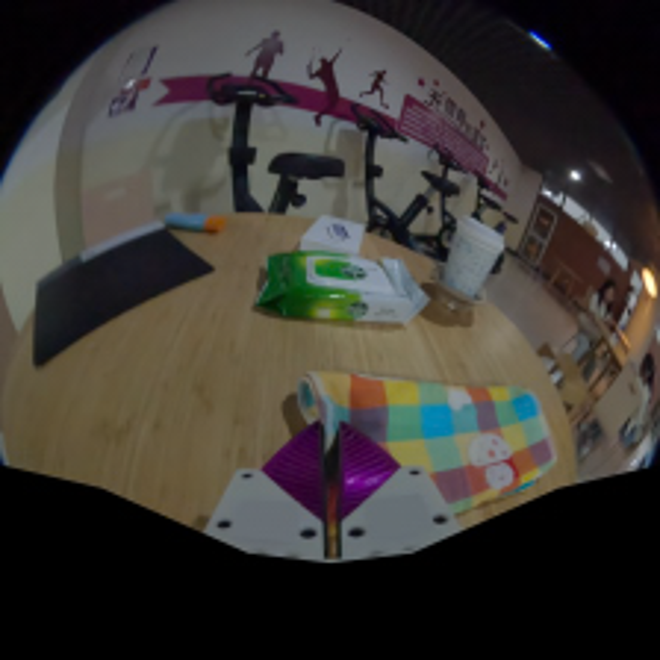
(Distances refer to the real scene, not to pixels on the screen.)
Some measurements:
how far the point at (464, 508) from the point at (137, 428)
Round it. Answer in a sentence.
=> The distance from the point at (464, 508) to the point at (137, 428) is 28 centimeters.
Estimate the distance between the camera and the point at (405, 496). Round it. Answer in a sentence.
=> In camera coordinates, the point at (405, 496) has a depth of 8 centimeters.
Is the point at (169, 219) nearer to the camera than the point at (387, 434), or the other way round? Answer in a sentence.
=> Looking at the point at (387, 434) and the point at (169, 219), the camera sits closer to the point at (387, 434).
